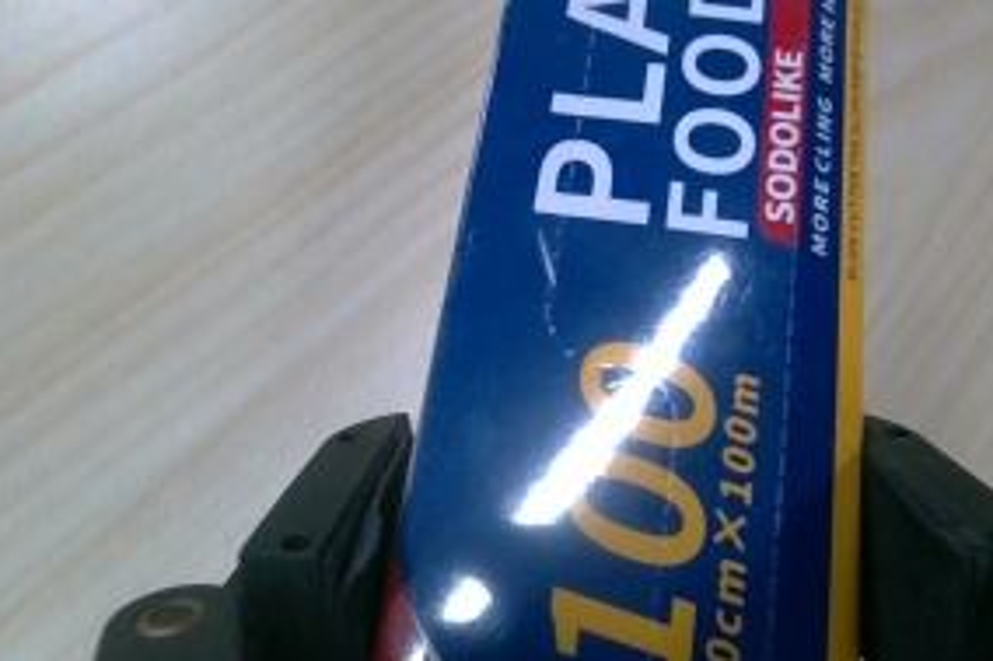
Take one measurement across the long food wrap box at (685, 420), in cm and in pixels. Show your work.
Real size ≈ 5.0 cm
Opposite edges: (422, 416), (859, 424)
Apparent size = sqrt((859 - 422)^2 + (424 - 416)^2) = 437 px
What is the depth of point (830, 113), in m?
0.10
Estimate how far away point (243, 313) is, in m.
0.14
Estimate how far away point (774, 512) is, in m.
0.08
